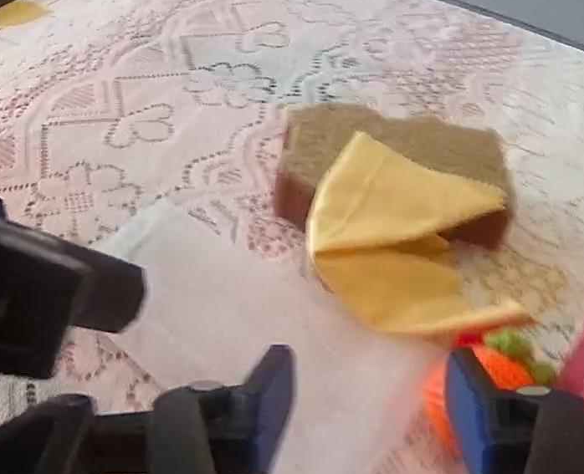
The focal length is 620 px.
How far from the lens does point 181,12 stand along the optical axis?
1.565 ft

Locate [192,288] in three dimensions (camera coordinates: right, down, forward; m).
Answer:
(-0.044, 0.023, 0.275)

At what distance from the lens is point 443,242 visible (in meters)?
0.297

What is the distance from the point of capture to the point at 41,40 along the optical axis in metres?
0.432

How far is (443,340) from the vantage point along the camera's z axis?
25.3 cm

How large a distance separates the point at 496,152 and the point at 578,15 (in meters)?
1.465

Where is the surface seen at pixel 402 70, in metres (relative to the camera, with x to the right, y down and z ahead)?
(0.077, -0.119, 0.435)

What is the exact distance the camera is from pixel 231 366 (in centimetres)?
24.7

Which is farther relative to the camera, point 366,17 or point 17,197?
point 366,17

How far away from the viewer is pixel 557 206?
343 millimetres

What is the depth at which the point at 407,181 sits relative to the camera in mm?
285

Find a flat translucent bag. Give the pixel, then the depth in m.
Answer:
(224, 284), 0.279 m

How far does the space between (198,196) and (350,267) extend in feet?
0.327

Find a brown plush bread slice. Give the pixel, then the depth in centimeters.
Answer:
[455,149], 31.7 centimeters

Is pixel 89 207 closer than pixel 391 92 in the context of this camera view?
Yes

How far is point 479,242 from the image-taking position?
0.309 metres

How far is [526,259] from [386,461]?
5.58 inches

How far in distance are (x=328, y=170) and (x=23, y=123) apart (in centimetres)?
19.2

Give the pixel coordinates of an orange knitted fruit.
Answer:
(503, 369)
